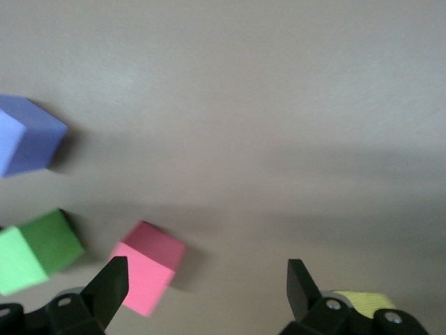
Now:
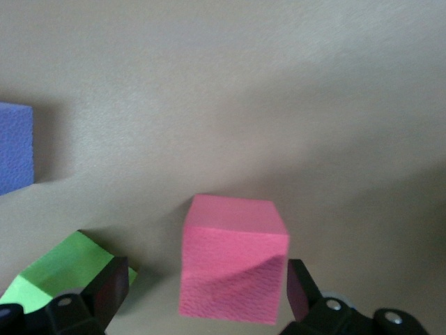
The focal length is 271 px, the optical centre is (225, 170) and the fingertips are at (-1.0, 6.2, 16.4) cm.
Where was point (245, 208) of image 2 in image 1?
[164, 243]
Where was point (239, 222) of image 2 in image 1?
[152, 252]
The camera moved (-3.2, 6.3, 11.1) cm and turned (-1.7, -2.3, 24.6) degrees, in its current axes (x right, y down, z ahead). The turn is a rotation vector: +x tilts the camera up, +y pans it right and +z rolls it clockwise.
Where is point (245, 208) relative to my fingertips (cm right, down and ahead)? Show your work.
Same point in image 1: (164, 243)
Lens distortion: small
With the camera's turn undone = (164, 243) rotated by (1.7, 2.3, -24.6) degrees = (209, 250)
Shift in y = 250 - 208 = 42 px
Pixels from centre = 250 - 170 = 80 px
Depth = (focal length * move down - pixels from centre * move ahead) / shift = (271 * 6.3 - 80 * 11.1) / 42 = (1707.3 - 888) / 42 = 819.3 / 42 = 19.5 cm
Right of the camera = (x - centre x) * depth / focal length = (245 - 225) * 19.5 / 271 = 1.4 cm
Down from the camera = (y - centre y) * depth / focal length = (208 - 170) * 19.5 / 271 = 2.7 cm
Offset = (right, down, depth) - fingertips = (1.4, 2.7, 19.5) - (-1.0, 6.2, 16.4) = (2.4, -3.5, 3.1) cm
Is that point where the fingertips would close? no
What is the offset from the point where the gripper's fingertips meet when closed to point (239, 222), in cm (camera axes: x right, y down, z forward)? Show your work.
Same point in image 1: (152, 252)
Lens distortion: small
With the camera's turn undone = (152, 252) rotated by (1.7, 2.3, -24.6) degrees = (202, 263)
Shift in y = 263 - 222 = 41 px
Pixels from centre = 263 - 170 = 93 px
Depth = (focal length * move down - pixels from centre * move ahead) / shift = (271 * 6.3 - 93 * 11.1) / 41 = (1707.3 - 1032.3) / 41 = 675 / 41 = 16.5 cm
Right of the camera = (x - centre x) * depth / focal length = (239 - 225) * 16.5 / 271 = 0.9 cm
Down from the camera = (y - centre y) * depth / focal length = (222 - 170) * 16.5 / 271 = 3.2 cm
Offset = (right, down, depth) - fingertips = (0.9, 3.2, 16.5) - (-1.0, 6.2, 16.4) = (1.9, -3.0, 0.1) cm
Is that point where the fingertips would close? no
